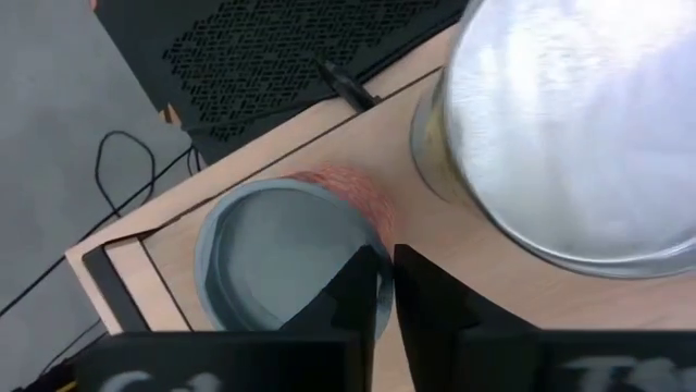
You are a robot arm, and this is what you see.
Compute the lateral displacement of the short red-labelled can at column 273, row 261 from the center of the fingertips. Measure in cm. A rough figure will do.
left 4
